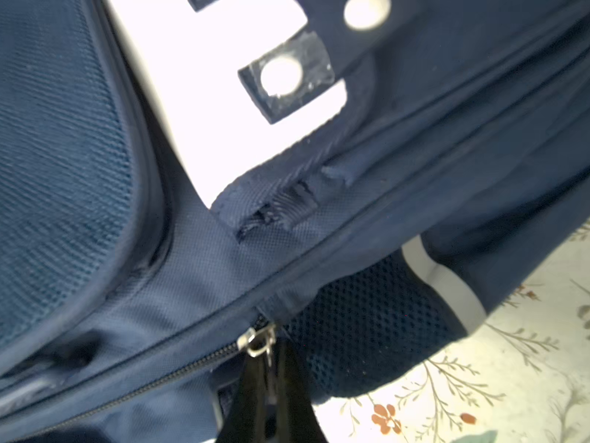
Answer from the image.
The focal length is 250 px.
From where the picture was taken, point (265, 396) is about 0.07 m away.
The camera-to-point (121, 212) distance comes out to 0.06 m.
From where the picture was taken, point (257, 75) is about 0.07 m away.
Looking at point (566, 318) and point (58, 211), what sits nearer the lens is point (58, 211).
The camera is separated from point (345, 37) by 0.07 m.
